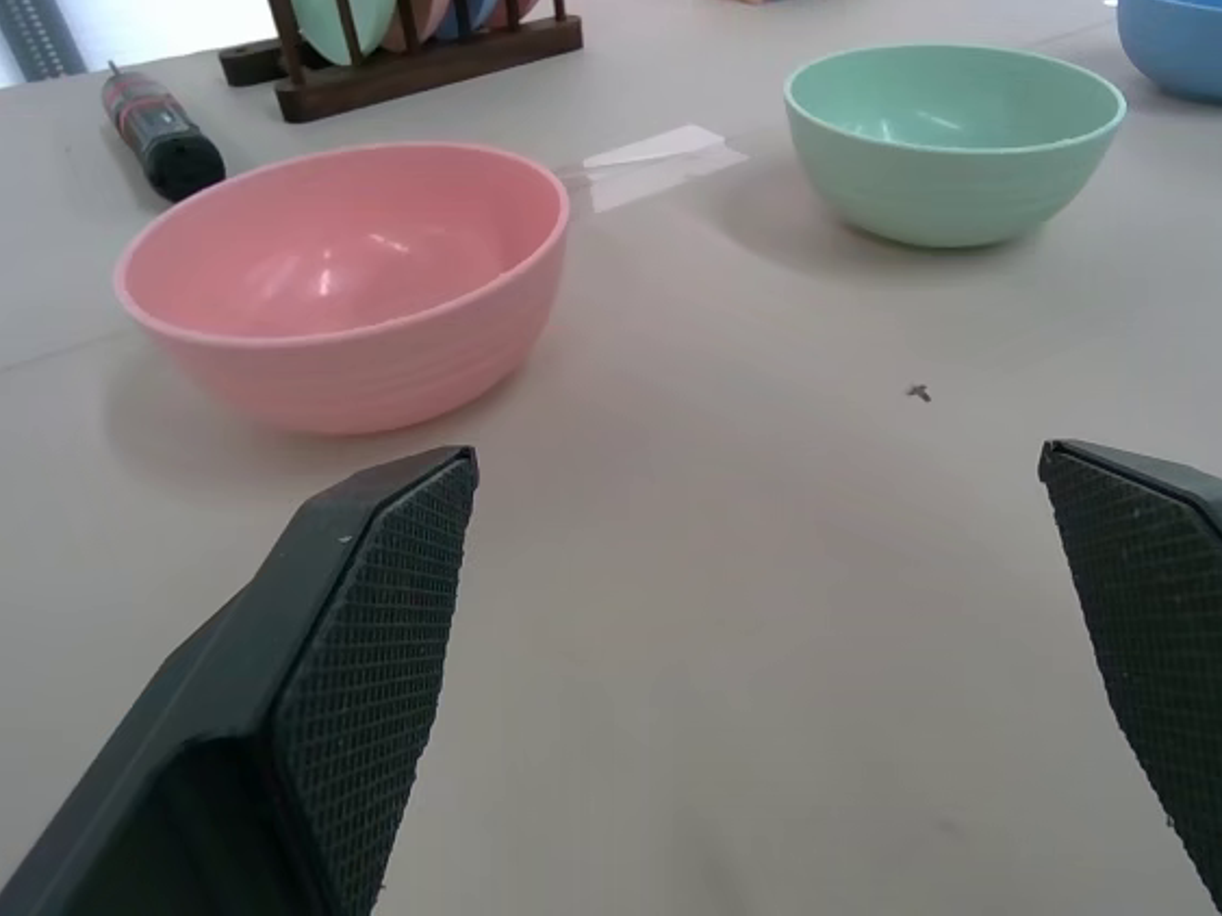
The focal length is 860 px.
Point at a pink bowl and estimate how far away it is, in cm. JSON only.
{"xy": [341, 283], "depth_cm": 33.5}
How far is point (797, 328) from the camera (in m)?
0.319
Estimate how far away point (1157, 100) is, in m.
0.493
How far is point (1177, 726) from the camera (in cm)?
7.6
